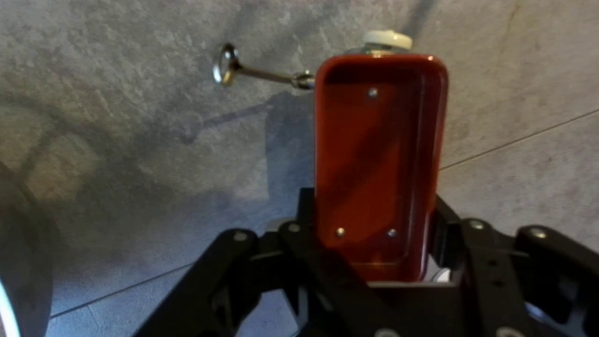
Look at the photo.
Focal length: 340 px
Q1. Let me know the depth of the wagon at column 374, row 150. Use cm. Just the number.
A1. 15.4

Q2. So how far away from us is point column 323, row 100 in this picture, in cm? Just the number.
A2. 14.2

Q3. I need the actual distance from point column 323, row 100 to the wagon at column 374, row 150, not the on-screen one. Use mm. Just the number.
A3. 33

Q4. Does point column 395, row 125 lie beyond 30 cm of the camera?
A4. Nope

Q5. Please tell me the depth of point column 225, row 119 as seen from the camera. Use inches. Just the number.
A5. 7.1

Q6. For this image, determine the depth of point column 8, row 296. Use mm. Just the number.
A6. 114

